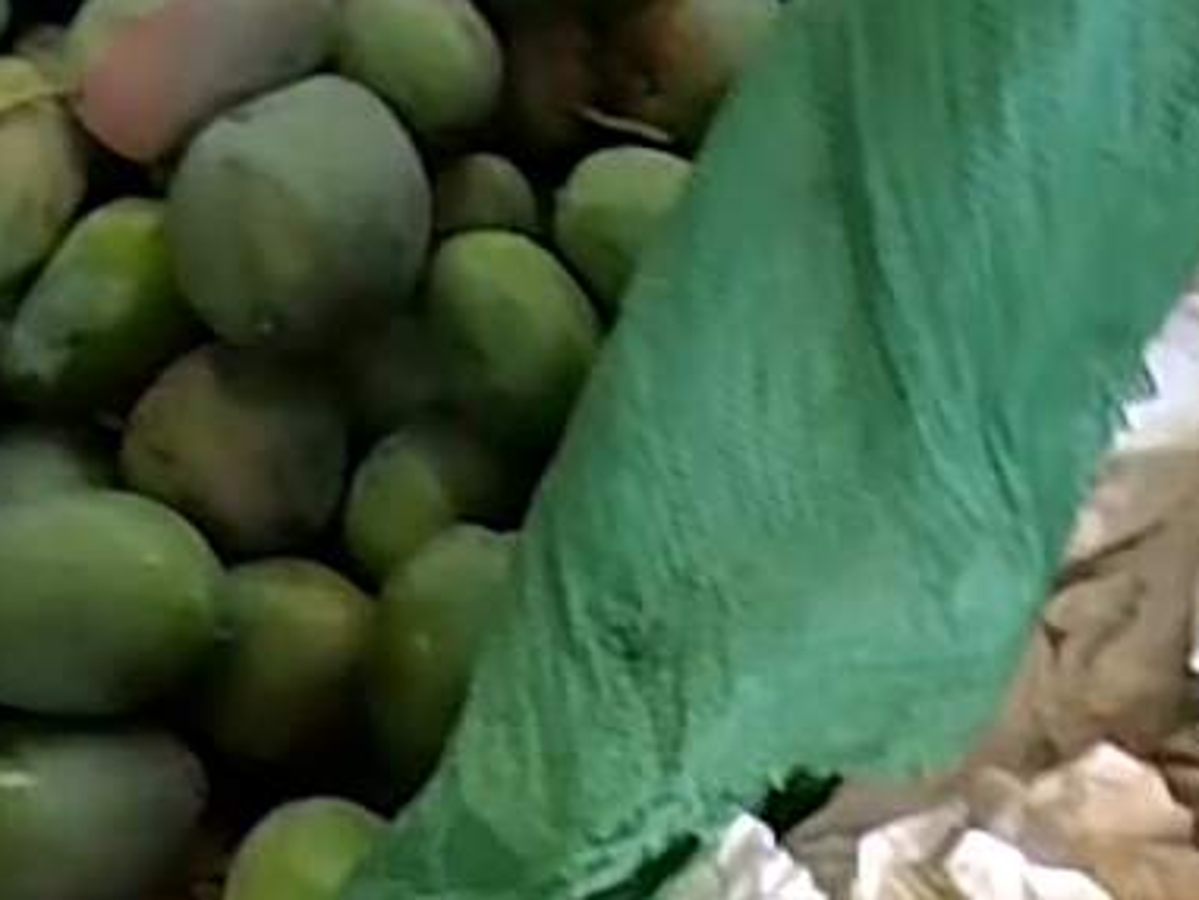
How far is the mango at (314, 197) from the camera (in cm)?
92.8
